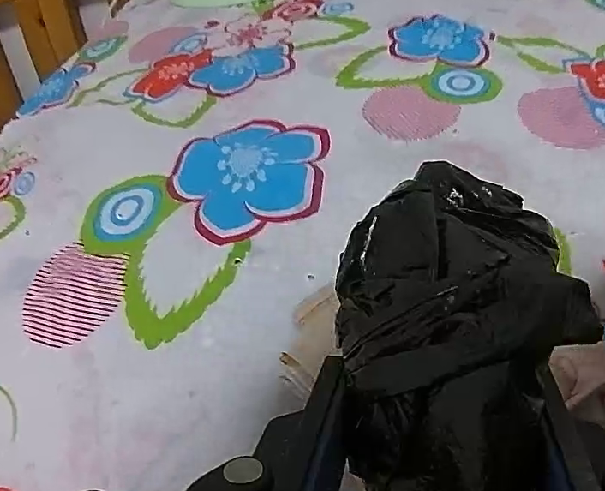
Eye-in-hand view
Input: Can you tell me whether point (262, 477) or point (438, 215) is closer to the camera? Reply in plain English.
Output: For point (262, 477) versus point (438, 215), closer to the camera is point (262, 477).
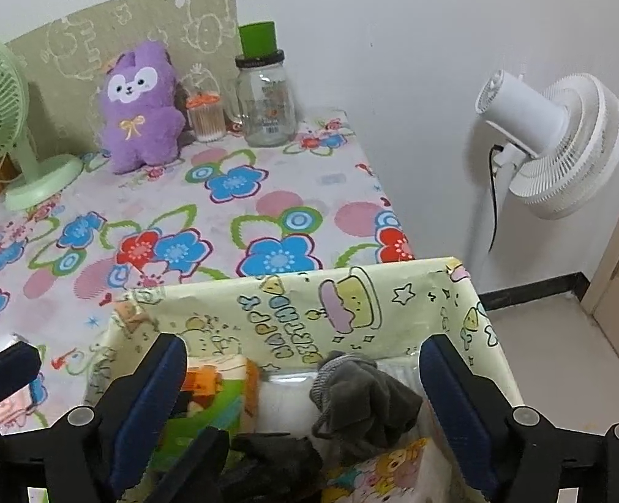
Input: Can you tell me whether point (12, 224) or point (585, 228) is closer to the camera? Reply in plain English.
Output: For point (12, 224) versus point (585, 228), closer to the camera is point (12, 224).
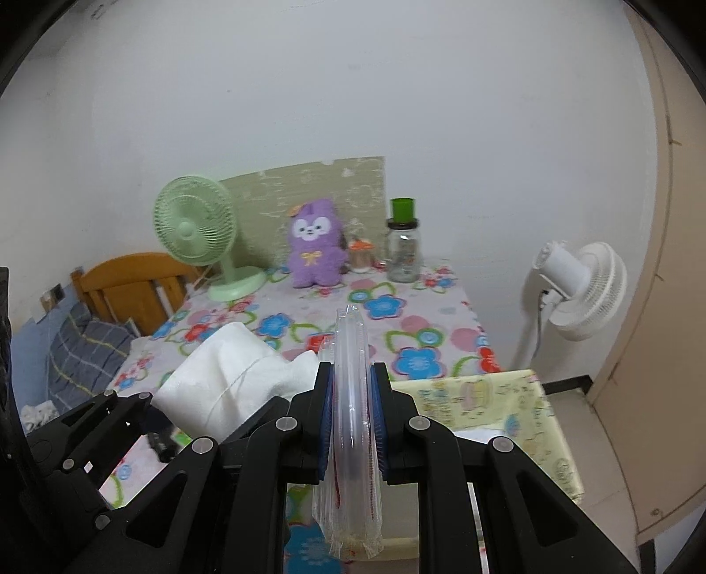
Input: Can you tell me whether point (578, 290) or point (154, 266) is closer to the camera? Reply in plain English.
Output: For point (578, 290) versus point (154, 266), closer to the camera is point (578, 290).
